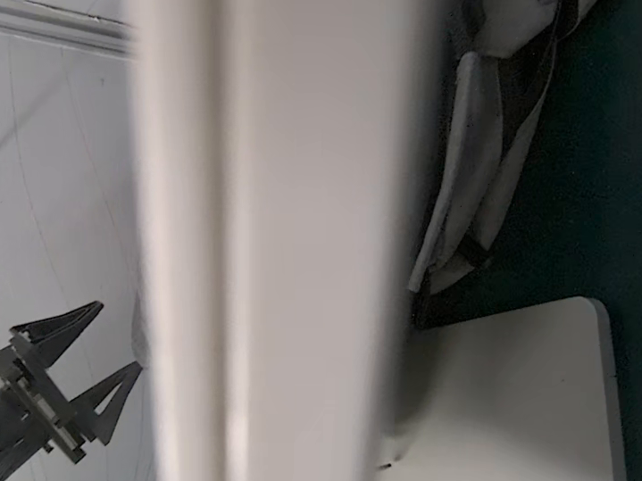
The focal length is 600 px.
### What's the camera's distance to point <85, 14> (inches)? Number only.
33.4

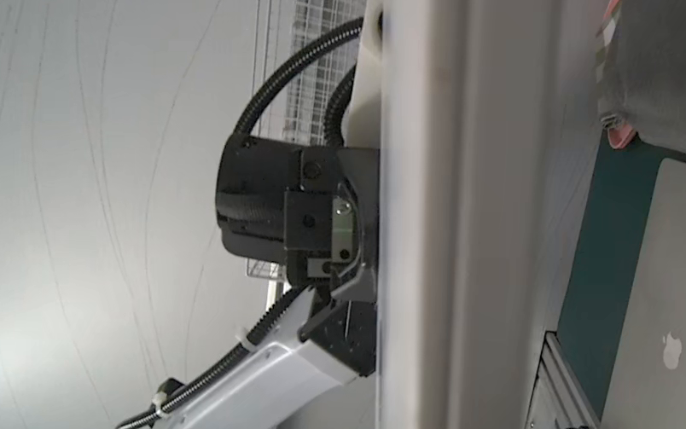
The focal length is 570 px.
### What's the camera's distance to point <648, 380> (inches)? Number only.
18.5

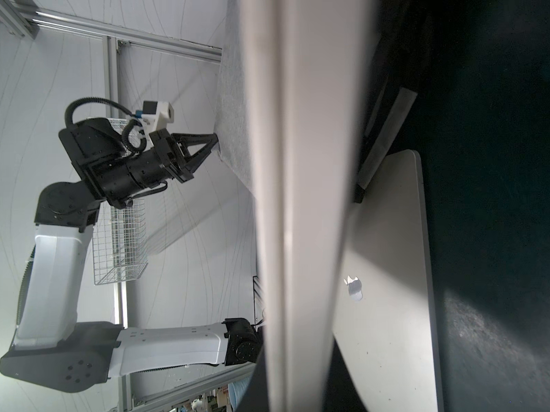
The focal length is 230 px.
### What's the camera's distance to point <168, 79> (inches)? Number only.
30.2

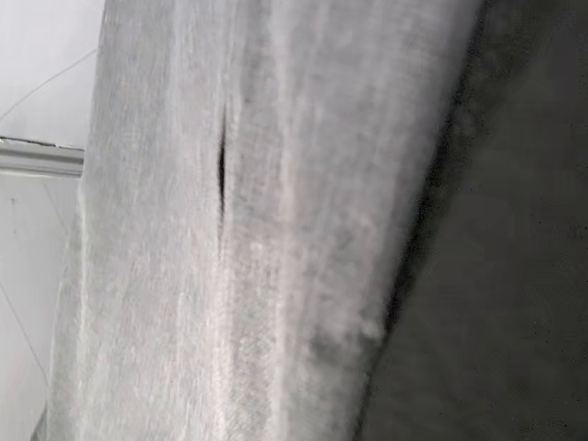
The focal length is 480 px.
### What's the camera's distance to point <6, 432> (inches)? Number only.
23.7

